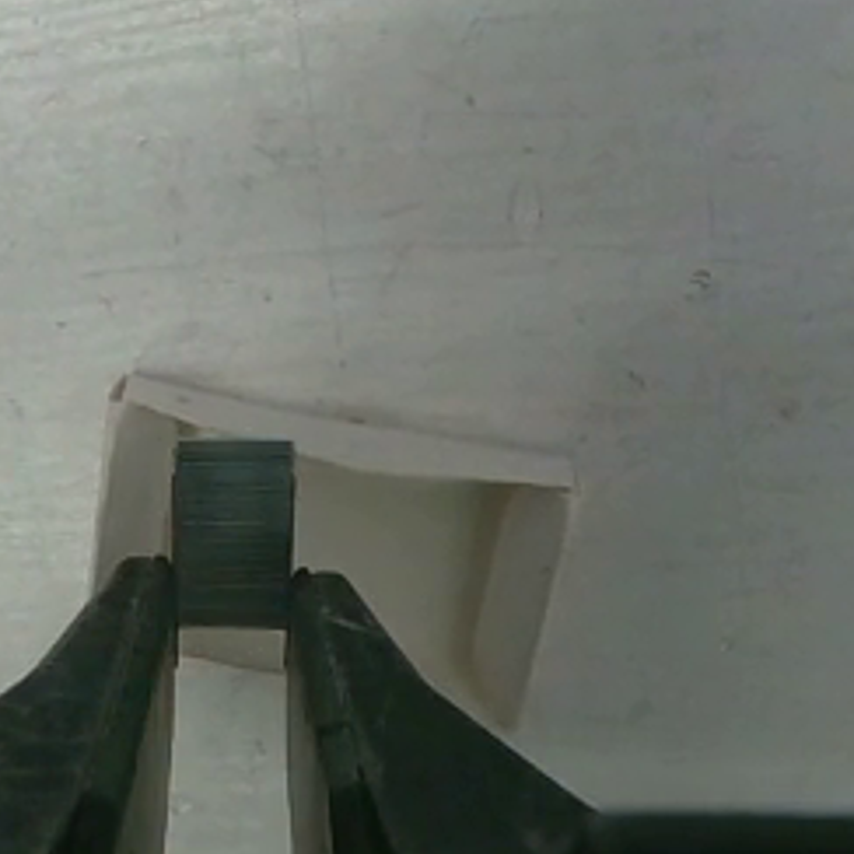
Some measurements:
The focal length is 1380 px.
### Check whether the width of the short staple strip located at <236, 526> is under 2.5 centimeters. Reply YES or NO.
YES

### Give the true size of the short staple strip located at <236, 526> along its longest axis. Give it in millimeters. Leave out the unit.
21

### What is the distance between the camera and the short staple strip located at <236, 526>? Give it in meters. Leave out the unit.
0.147

